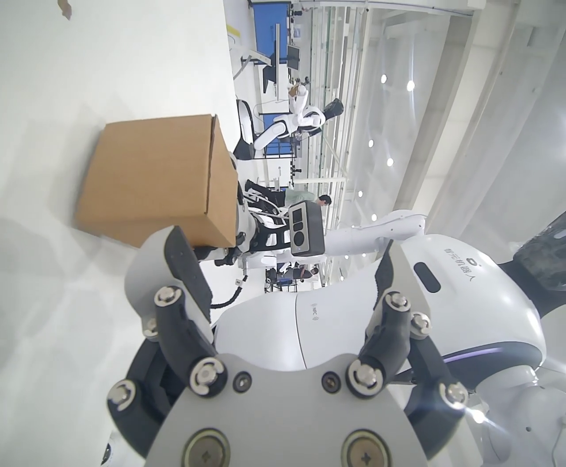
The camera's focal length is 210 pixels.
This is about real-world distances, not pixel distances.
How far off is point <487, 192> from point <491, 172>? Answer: Around 0.399 m.
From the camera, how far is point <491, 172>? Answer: Depth: 3.780 m.
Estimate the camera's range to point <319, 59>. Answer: That's 5.448 m.
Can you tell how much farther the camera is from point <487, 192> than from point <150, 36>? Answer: Looks like 3.758 m.
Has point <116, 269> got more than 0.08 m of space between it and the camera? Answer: yes
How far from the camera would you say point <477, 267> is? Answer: Roughly 0.354 m from the viewpoint.
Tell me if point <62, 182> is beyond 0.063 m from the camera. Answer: yes
